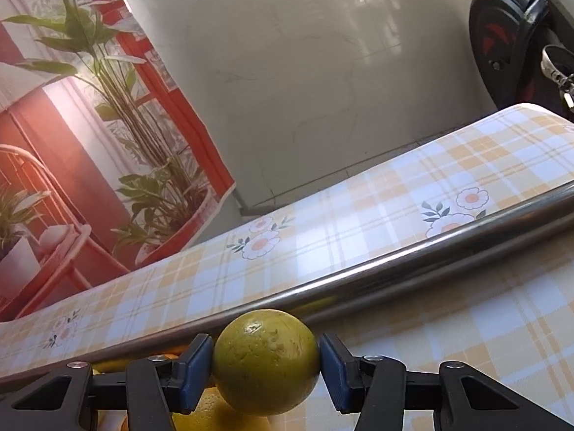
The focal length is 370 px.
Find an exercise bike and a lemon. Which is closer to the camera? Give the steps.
Exercise bike: at (533, 54), depth ≈ 61.0 cm
Lemon: at (265, 361), depth ≈ 12.0 cm
Depths: 12.0 < 61.0
Closer: lemon
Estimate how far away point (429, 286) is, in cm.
19.9
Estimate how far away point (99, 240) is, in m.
0.854
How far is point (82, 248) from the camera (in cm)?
81.3
